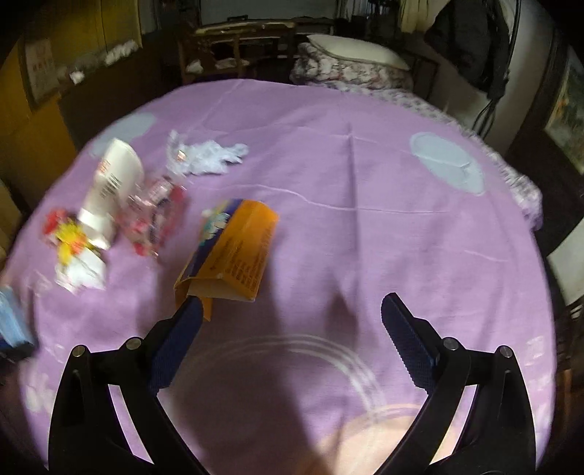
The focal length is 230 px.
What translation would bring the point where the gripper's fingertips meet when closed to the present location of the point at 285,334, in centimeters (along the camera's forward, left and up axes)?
(1.6, 0.7, -3.3)

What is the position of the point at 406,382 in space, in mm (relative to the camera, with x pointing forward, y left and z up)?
(126, -85, -110)

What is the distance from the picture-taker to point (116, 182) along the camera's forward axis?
0.497ft

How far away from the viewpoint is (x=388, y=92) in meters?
1.17

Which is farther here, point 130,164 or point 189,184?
point 189,184

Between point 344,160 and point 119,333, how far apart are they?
0.980ft

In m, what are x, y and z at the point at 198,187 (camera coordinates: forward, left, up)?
(0.227, 0.103, 0.051)

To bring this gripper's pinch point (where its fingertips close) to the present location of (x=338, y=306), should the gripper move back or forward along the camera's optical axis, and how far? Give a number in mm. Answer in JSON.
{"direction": "forward", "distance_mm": 30}

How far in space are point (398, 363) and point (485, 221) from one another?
233 millimetres

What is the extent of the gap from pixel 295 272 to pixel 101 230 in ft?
0.58

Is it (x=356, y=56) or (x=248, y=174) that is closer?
(x=248, y=174)

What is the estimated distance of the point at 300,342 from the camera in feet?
0.47

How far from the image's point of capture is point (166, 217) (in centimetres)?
16.3

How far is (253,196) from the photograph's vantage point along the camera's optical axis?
0.22 metres

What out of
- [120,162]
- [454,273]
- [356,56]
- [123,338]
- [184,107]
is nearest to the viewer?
[123,338]

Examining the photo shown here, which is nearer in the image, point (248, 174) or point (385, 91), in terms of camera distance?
point (248, 174)

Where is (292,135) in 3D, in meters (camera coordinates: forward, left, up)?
(0.284, 0.001, 0.133)

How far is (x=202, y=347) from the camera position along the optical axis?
0.445ft

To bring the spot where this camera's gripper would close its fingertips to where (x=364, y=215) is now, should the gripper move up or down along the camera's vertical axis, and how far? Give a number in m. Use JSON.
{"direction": "up", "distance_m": 0.056}

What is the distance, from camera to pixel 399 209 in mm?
221

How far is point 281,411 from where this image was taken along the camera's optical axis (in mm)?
114

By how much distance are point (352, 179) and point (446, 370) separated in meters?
0.22

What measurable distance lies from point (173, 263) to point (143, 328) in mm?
63

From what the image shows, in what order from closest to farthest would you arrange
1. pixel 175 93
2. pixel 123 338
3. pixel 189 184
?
pixel 123 338
pixel 189 184
pixel 175 93

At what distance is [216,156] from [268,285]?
0.15 metres

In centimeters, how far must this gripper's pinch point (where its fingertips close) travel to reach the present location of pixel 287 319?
3.4

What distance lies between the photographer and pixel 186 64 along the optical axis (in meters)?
1.00
